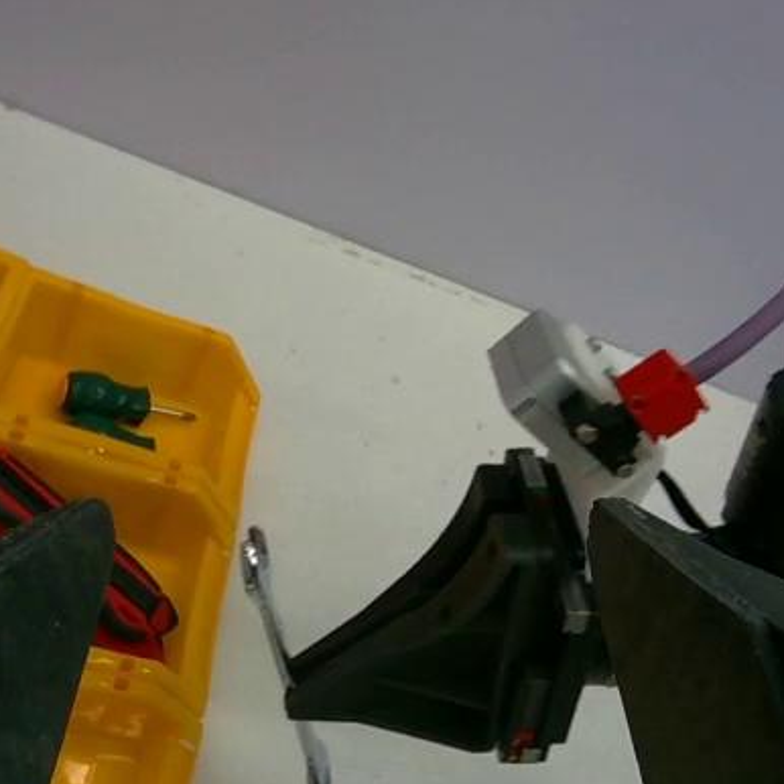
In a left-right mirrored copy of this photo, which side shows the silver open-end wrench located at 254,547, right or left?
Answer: Right
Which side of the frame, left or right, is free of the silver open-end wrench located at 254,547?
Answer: Right
